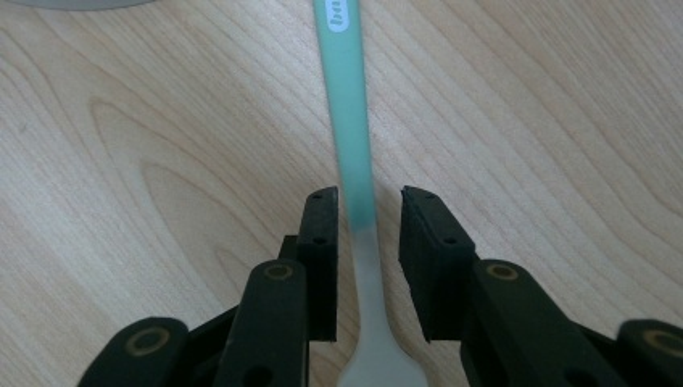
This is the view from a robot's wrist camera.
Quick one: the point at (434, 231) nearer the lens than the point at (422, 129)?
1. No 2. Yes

2

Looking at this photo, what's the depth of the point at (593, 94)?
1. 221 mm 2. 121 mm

2

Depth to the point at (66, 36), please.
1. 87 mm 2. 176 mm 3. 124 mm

3

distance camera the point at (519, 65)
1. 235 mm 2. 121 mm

2

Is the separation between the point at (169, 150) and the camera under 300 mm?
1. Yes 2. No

1

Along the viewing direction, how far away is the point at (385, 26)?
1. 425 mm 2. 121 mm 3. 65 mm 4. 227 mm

2

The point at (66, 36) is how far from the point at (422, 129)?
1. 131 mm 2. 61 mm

1

